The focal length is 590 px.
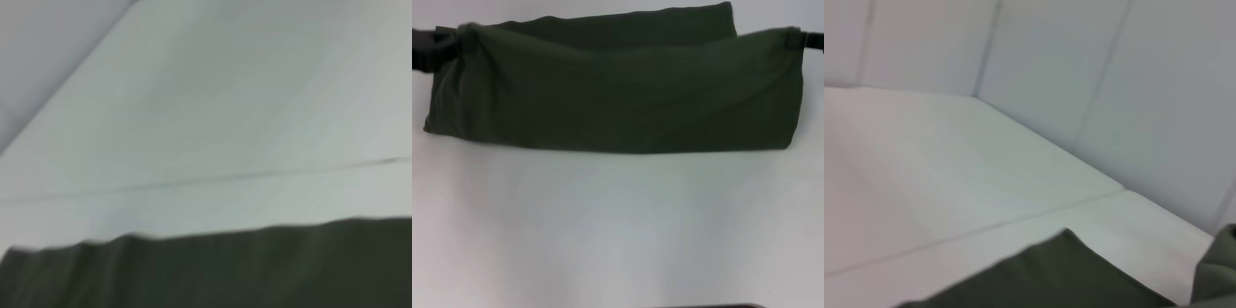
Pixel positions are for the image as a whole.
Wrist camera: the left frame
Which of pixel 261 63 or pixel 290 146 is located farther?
pixel 261 63

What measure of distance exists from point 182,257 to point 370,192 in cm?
16.0

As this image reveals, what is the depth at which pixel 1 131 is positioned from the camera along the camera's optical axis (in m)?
1.01

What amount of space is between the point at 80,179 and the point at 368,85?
369 millimetres

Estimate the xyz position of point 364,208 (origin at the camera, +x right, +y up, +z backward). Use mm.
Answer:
(115, -39, -440)

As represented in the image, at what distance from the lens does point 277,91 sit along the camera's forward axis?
2.108 feet

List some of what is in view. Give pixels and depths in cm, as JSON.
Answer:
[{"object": "shirt", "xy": [251, 298], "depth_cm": 42.8}]

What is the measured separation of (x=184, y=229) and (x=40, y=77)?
0.63 meters

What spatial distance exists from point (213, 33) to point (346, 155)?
0.43 meters

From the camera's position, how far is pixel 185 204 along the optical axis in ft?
1.88

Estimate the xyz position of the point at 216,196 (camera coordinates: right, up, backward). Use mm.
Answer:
(10, -40, -553)

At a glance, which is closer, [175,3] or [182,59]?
[182,59]

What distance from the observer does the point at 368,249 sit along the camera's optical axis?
16.01 inches

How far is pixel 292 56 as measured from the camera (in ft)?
2.25

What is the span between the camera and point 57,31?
3.588 feet

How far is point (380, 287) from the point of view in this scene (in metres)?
0.38

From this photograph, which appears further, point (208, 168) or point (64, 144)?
point (64, 144)

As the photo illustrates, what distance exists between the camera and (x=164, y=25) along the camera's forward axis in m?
1.02
